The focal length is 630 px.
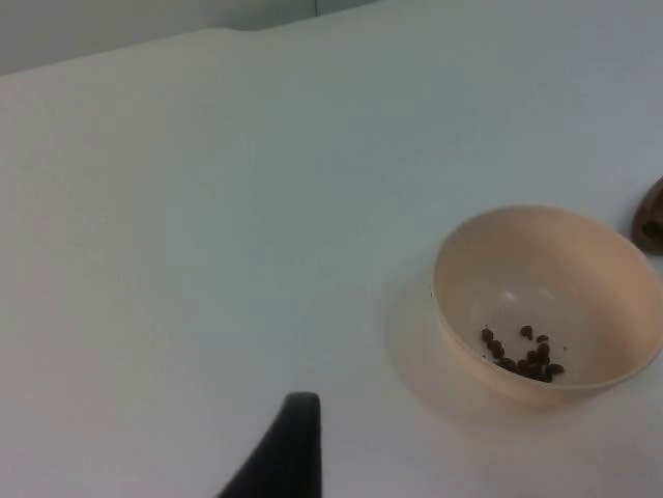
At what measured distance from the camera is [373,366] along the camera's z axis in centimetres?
44.7

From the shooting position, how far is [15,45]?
65.6 cm

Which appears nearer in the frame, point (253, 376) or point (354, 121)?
point (253, 376)

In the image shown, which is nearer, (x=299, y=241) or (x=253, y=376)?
(x=253, y=376)

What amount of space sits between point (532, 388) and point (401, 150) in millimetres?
296

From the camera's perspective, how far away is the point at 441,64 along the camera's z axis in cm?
68.6

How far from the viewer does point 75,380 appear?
43.9cm

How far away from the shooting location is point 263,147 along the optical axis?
0.598 meters

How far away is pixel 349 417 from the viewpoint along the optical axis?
0.421m

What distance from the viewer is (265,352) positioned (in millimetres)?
454

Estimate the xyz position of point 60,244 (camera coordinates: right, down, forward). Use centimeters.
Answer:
(-22.3, -1.3, 51.9)

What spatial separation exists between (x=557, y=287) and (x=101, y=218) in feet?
1.222

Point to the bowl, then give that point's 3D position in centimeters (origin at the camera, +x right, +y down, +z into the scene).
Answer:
[539,265], at (15.0, 0.3, 47.0)

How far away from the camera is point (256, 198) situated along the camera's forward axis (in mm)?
555

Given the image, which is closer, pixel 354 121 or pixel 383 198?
pixel 383 198

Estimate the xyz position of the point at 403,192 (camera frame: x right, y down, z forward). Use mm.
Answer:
(60, -60, 559)

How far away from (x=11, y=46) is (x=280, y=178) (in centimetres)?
32.8
